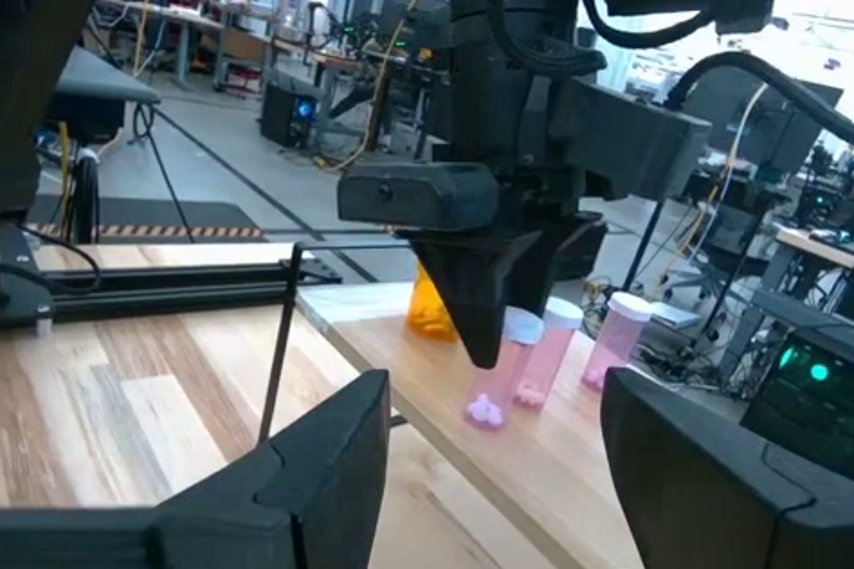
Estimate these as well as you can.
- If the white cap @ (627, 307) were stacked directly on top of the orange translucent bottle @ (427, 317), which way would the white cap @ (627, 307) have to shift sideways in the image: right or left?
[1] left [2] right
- [1] left
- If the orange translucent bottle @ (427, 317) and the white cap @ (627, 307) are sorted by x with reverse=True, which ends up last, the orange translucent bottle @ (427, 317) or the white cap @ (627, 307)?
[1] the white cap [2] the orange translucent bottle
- [2] the orange translucent bottle
